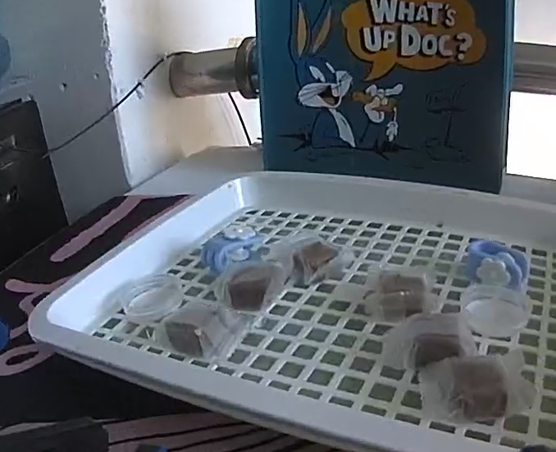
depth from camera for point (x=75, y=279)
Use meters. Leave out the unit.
0.305
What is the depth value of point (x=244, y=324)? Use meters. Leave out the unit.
0.267
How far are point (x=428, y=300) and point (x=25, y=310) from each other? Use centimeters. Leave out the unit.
28.8
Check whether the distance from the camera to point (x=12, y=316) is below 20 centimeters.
No
